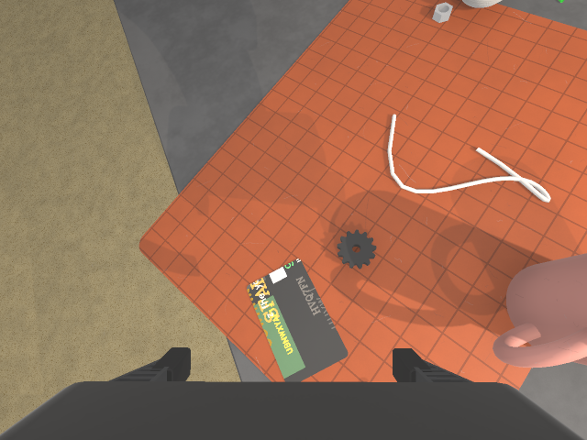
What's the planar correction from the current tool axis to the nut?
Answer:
6.4 in right and 11.5 in up to line up with the nut.
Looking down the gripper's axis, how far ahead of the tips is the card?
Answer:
3.8 in forward.
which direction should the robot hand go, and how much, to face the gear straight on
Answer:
Jog 2.1 in right and 1.5 in up.
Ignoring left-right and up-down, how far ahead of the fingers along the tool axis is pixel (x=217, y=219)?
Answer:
Close to 5.4 in.
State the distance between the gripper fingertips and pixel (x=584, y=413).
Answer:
Close to 8.2 in.
